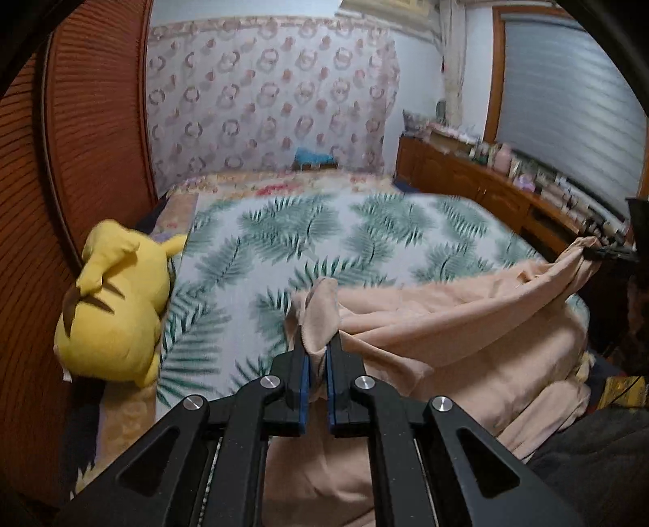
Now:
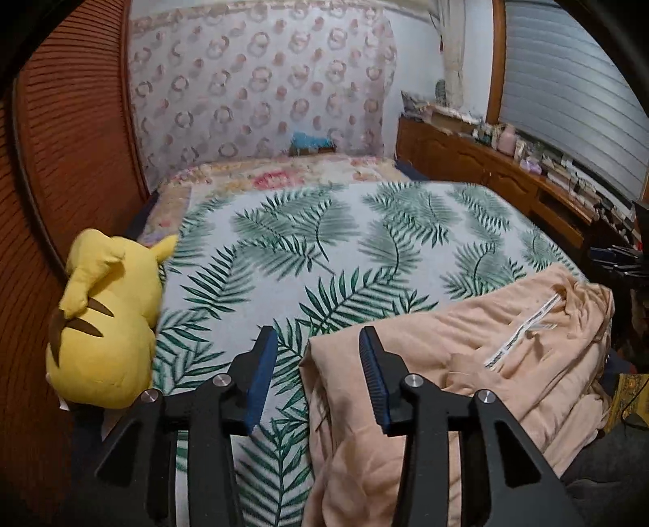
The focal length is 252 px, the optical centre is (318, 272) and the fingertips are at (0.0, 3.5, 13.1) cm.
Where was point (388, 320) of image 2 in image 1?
[357, 290]
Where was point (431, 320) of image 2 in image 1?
[395, 292]
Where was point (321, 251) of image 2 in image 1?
[309, 246]
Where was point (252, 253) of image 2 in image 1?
[253, 245]
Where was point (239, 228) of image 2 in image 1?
[243, 225]
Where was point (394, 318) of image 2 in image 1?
[362, 289]
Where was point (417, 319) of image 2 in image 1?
[383, 290]
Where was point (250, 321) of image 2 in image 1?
[248, 291]
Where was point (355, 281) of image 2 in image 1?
[334, 267]
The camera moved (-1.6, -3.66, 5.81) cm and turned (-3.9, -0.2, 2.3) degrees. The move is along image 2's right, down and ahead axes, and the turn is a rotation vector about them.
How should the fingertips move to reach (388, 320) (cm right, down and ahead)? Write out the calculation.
Match in image 1: (357, 290)
Lens distortion: small
Without the rotation = (357, 290) rotated by (3.9, 0.2, -2.3) degrees = (358, 271)
Shift in y = 271 - 320 = -49 px
Pixels from centre = 271 - 272 = -1 px
Depth = (focal length × move down - pixels from centre × move ahead) / shift = (252 × (-3.66) - (-1) × 5.81) / (-49) = (-922.32 - (-5.81)) / (-49) = -916.51 / (-49) = 18.7 cm
Right of the camera ≈ 5.4 cm
Down from the camera ≈ 3.7 cm
From the fingertips = (right, down, depth) - fingertips = (5.4, 3.7, 18.7) - (0.0, 3.5, 13.1) = (5.4, 0.2, 5.6) cm
If I closed now, would that point be between the fingertips? no
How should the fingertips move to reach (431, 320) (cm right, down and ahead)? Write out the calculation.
Match in image 1: (395, 292)
Lens distortion: small
Without the rotation = (395, 292) rotated by (3.9, 0.2, -2.3) degrees = (396, 272)
Shift in y = 272 - 320 = -48 px
Pixels from centre = 272 - 272 = 0 px
Depth = (focal length × move down - pixels from centre × move ahead) / shift = (252 × (-3.66) - 0 × 5.81) / (-48) = (-922.32 - 0) / (-48) = -922.32 / (-48) = 19.2 cm
Right of the camera ≈ 9.4 cm
Down from the camera ≈ 3.9 cm
From the fingertips = (right, down, depth) - fingertips = (9.4, 3.9, 19.2) - (0.0, 3.5, 13.1) = (9.4, 0.4, 6.1) cm
If I closed now, would that point be between the fingertips? no
